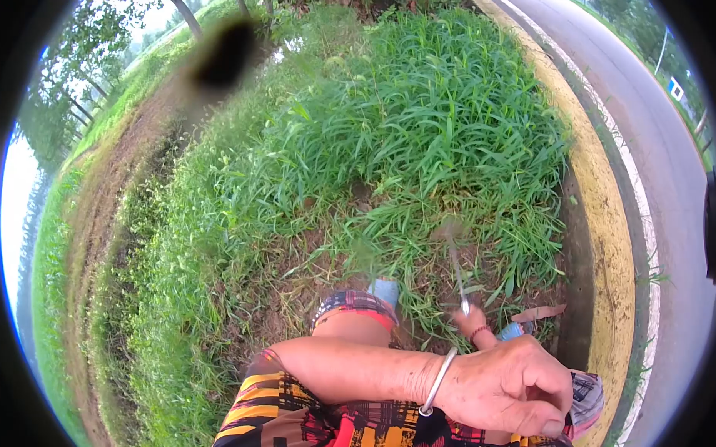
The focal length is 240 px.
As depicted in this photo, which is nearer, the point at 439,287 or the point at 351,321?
the point at 351,321

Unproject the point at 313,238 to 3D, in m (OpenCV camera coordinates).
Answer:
(-0.170, 0.055, 0.892)

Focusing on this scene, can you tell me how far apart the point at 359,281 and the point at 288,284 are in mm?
288

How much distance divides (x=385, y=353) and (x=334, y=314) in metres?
0.112

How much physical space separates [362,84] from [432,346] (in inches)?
33.30

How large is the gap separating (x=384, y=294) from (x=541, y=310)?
50.3 centimetres

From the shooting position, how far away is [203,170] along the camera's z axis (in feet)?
4.851

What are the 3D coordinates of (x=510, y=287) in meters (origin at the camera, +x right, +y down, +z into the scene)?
(0.458, 0.192, 0.590)

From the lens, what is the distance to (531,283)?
588 mm

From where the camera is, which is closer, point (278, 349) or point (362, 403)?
point (362, 403)

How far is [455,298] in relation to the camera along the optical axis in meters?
0.658

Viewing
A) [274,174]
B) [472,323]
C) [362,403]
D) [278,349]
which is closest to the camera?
[362,403]

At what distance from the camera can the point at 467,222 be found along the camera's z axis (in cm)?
66.9

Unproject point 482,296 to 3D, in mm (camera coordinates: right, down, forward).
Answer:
(382, 224, 634)

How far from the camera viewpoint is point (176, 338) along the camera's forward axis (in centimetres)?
78.8

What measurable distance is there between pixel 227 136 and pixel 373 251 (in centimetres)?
151.6

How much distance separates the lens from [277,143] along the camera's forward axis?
76.1cm

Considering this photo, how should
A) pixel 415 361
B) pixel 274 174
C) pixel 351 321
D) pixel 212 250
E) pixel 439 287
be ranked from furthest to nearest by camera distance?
pixel 212 250 → pixel 274 174 → pixel 439 287 → pixel 351 321 → pixel 415 361

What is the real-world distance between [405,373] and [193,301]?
1.215 metres

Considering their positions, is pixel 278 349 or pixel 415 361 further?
pixel 278 349

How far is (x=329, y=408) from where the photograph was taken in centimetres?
20.9

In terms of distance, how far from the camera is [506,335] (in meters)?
0.524

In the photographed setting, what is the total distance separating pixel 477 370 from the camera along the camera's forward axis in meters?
0.124
